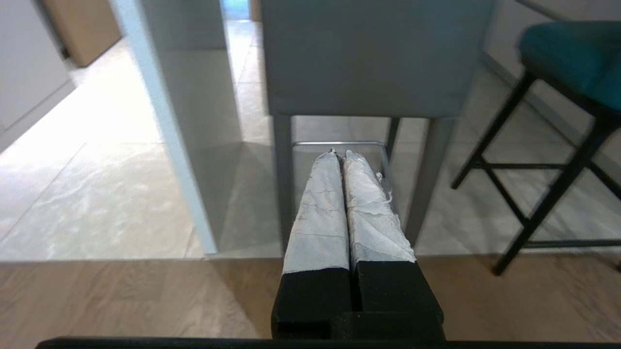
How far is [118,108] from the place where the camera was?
1.61m

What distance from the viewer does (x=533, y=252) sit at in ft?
3.29

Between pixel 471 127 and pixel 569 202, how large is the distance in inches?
20.86

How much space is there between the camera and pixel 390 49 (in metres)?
0.51

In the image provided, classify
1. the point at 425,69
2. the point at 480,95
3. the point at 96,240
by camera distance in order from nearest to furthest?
the point at 425,69 → the point at 96,240 → the point at 480,95

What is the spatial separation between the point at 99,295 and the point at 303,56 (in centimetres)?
86.7

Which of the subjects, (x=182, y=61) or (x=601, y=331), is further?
(x=601, y=331)

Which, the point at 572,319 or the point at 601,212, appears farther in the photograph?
the point at 601,212

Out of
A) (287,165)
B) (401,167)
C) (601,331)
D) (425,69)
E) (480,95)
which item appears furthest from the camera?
(480,95)

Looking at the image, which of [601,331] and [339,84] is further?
[601,331]

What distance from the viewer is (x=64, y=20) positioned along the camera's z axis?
1792mm

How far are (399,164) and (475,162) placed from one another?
30.8 cm

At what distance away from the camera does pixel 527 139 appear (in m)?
1.45

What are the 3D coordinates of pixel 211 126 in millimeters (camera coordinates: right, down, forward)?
(-294, -155, 924)

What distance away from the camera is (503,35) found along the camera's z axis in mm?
1828

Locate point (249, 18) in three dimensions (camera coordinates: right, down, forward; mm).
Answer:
(-524, -1366, 2656)

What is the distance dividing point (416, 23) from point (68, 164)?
141.7 centimetres

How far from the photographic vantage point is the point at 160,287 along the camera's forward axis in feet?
2.94

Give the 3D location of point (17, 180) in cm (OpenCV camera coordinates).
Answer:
(-114.3, 0.3, 120.9)

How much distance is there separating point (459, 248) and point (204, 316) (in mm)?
797

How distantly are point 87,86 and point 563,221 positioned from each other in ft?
7.79

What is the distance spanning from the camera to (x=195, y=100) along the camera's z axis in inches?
31.11

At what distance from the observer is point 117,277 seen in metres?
0.92
